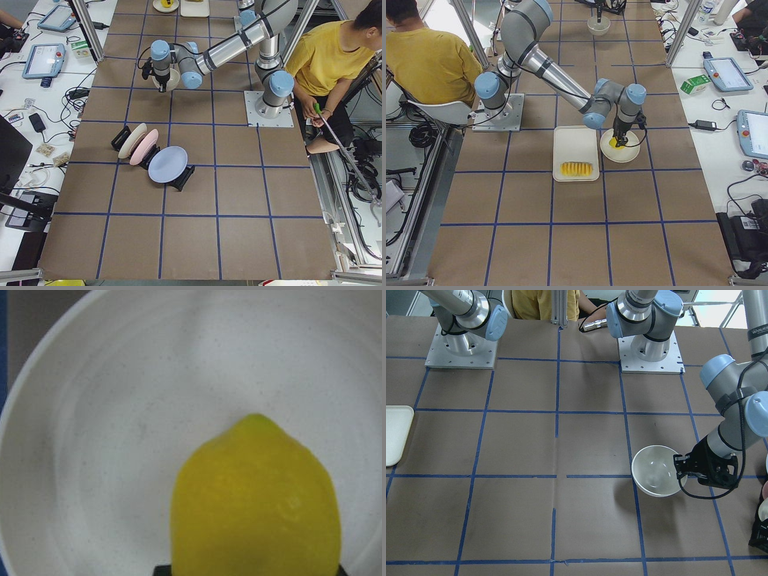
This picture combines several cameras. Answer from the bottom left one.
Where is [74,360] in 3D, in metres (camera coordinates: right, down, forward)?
(-0.043, -0.027, 0.155)

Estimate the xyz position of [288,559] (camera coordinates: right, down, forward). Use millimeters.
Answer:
(30, 38, 122)

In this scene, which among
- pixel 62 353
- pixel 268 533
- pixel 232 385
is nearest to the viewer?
pixel 268 533

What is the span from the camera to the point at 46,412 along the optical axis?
16.0cm

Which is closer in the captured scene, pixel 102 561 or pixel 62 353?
pixel 62 353

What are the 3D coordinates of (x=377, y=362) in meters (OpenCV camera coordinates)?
(0.078, -0.030, 0.168)

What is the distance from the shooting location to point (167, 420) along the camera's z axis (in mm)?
174

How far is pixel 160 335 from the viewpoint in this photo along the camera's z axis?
163mm

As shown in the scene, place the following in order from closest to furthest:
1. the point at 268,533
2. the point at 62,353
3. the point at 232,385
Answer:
1. the point at 268,533
2. the point at 62,353
3. the point at 232,385

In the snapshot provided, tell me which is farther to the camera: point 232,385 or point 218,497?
point 232,385

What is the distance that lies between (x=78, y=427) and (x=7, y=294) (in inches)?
2.24

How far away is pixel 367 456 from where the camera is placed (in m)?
0.183

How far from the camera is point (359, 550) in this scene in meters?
0.195

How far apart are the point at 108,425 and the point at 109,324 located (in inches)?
1.66

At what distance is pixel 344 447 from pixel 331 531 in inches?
2.54

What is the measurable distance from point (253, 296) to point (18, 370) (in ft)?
0.323

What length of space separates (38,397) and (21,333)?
0.101 feet

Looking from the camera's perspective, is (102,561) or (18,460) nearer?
(18,460)

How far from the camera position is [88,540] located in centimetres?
18.3

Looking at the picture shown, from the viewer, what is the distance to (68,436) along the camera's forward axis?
6.67 inches

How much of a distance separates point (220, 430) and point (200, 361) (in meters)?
0.031

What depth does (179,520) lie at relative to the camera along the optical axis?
13.5cm

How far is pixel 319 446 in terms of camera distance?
18.1 centimetres
